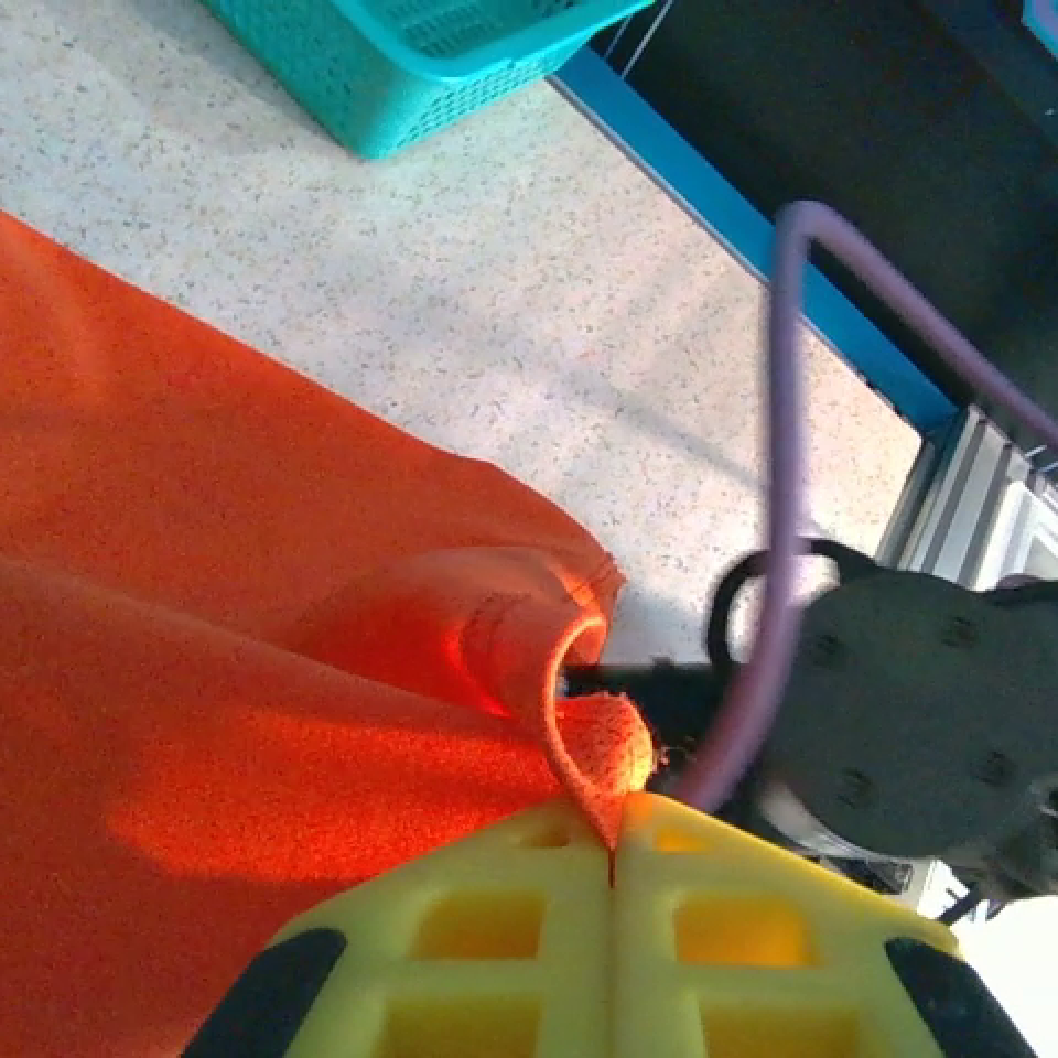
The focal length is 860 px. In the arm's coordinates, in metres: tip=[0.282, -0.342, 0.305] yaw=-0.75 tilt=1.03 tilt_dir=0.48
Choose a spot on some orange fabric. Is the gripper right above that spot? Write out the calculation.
Orange fabric: at (102, 748)
Where the gripper would land: (243, 918)
Gap right in the image: about -0.055 m
Gap up in the image: about 0.028 m
Image right, in the arm's axes = (cos(yaw), sin(yaw)) = (cos(-0.75), sin(-0.75)) = (0.732, -0.682)
Image up, in the arm's axes = (-sin(yaw), cos(yaw)) = (0.682, 0.732)
Move = gap right * image right + gap up * image up = -0.055 * (0.732, -0.682) + 0.028 * (0.682, 0.732) = (-0.021, 0.058) m
New position = tip + move = (0.282, -0.342) + (-0.021, 0.058) = (0.261, -0.284) m
Length of the move = sqrt((-0.021)^2 + 0.058^2) = 0.062 m
Lined up (within 0.02 m)? 0.062 >= 0.02, so no
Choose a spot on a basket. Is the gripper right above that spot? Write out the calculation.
Basket: at (386, 71)
Where the gripper would land: (243, 918)
Gap right in the image: about -0.016 m (measured in the arm's xy plane; from this camera angle, the point appears right of the landing spot)
Gap up in the image: about 0.354 m
Image right, in the arm's axes = (cos(yaw), sin(yaw)) = (cos(-0.75), sin(-0.75)) = (0.732, -0.682)
Image up, in the arm's axes = (-sin(yaw), cos(yaw)) = (0.682, 0.732)
Move = gap right * image right + gap up * image up = -0.016 * (0.732, -0.682) + 0.354 * (0.682, 0.732) = (0.230, 0.270) m
New position = tip + move = (0.282, -0.342) + (0.230, 0.270) = (0.512, -0.072) m
Length of the move = sqrt(0.230^2 + 0.270^2) = 0.355 m
Lined up (within 0.02 m)? 0.355 >= 0.02, so no
